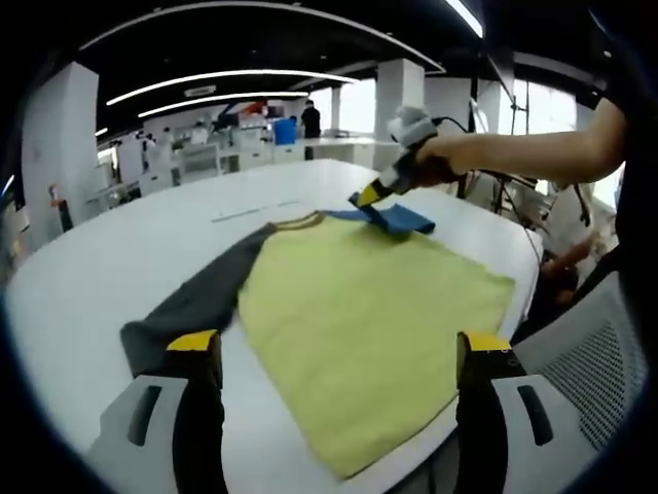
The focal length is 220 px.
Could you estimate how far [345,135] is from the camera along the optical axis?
173.22 inches

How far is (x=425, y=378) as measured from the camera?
173 millimetres

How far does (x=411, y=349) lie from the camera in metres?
0.20

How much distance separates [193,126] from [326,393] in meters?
6.83

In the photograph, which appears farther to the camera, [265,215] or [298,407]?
[265,215]

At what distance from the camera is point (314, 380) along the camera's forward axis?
0.573ft

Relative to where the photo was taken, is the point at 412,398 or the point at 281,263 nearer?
the point at 412,398

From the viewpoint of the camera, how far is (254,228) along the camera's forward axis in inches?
17.42

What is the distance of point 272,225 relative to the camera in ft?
1.44

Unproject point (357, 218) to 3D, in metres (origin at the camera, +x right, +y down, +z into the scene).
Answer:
(0.043, -0.054, 0.483)

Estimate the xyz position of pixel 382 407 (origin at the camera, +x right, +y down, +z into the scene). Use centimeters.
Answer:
(4.0, 14.5, 15.0)

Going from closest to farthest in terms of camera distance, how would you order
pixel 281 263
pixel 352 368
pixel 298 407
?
pixel 298 407 < pixel 352 368 < pixel 281 263

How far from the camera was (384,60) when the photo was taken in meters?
3.36

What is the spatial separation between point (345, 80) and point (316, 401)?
6.40 metres

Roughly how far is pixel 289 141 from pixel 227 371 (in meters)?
2.80

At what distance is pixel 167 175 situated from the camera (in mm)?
1646

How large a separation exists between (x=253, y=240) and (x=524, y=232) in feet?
2.37

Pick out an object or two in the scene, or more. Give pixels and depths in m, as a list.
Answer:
- shirt (360,329): 0.231 m
